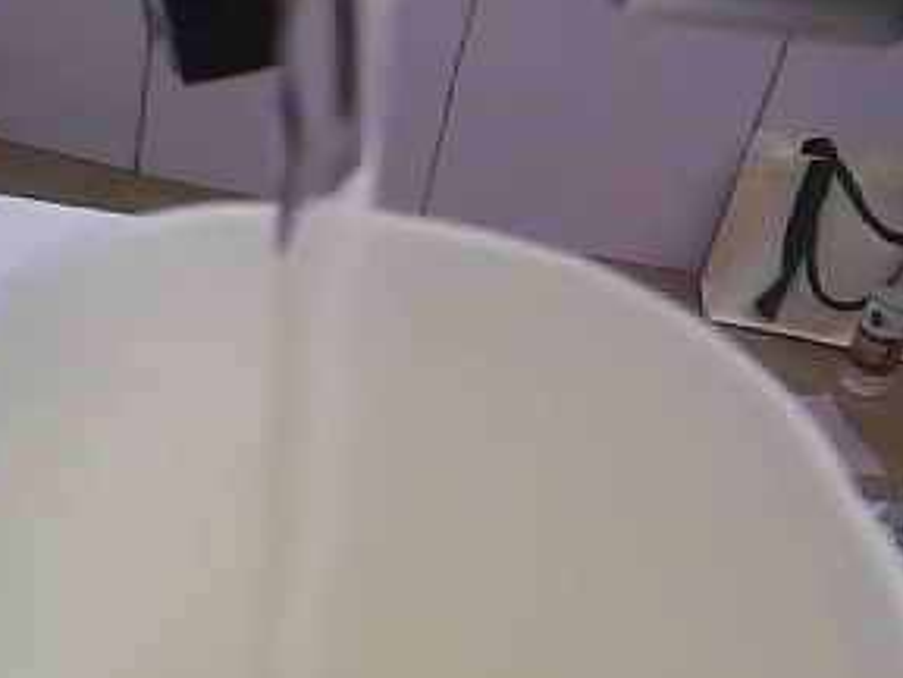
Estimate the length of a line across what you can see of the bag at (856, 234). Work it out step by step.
Actual span: about 24.8 cm
Edge pixels: (834, 342), (873, 155)
Apparent span = sqrt((873 - 834)^2 + (342 - 155)^2) = 191 px
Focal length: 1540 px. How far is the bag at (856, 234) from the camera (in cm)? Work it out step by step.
Distance from the camera = focal length * actual span / apparent span = 1540 * 24.8 / 191 = 200.0 cm
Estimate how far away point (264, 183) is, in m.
2.078
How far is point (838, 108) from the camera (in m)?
2.018
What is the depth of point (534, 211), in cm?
211.3
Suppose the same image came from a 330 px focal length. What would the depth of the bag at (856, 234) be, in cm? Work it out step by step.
Distance from the camera = focal length * actual span / apparent span = 330 * 24.8 / 191 = 42.8 cm
